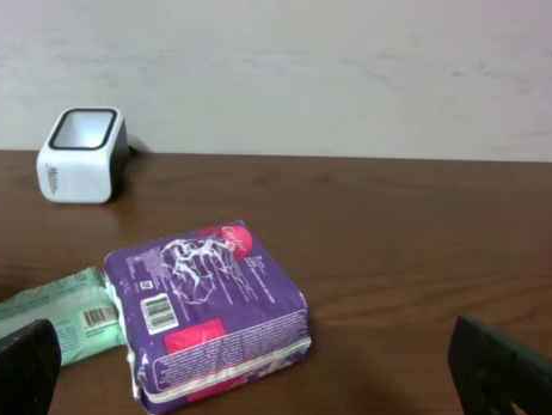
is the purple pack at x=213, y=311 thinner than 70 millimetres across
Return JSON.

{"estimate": false}

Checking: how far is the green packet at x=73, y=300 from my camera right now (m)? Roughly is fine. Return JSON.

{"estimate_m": 0.29}

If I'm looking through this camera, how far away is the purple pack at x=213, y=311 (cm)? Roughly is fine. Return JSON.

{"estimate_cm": 24}

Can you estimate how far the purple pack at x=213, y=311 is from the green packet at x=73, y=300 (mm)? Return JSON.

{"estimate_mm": 117}

